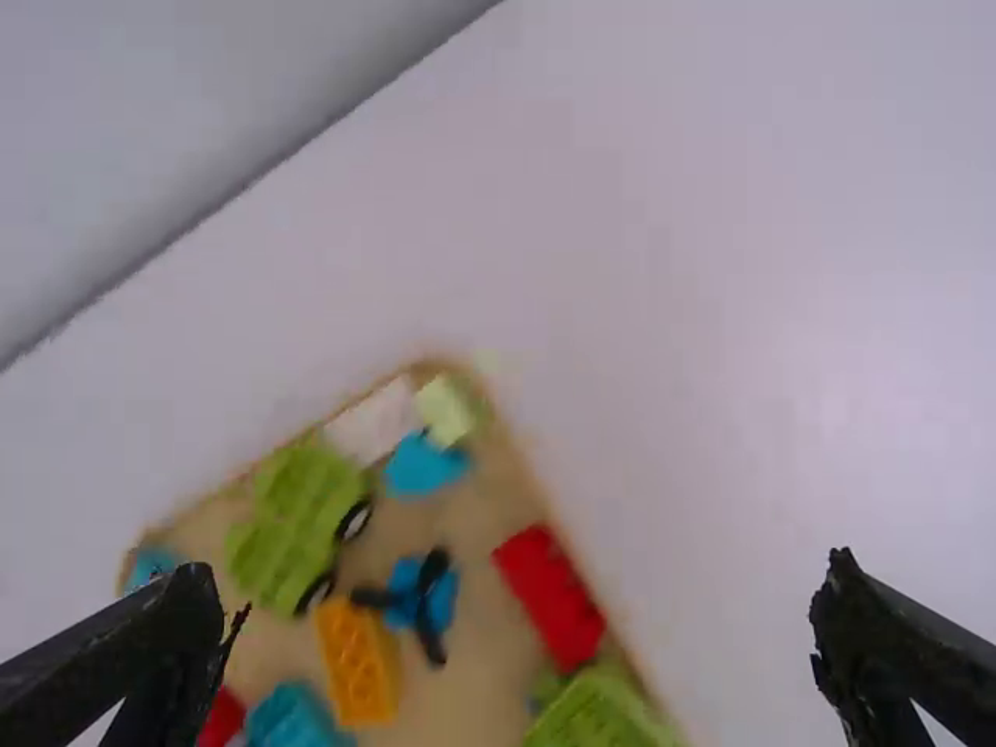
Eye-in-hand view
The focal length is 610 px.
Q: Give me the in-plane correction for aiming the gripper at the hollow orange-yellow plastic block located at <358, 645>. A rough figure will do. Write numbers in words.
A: left by eighty millimetres, then down by one hundred eighty-nine millimetres
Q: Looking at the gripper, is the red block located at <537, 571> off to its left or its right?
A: right
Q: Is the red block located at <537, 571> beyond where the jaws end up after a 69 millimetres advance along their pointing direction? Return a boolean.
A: true
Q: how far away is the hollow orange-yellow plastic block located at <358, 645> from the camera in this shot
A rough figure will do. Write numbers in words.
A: three hundred fourteen millimetres
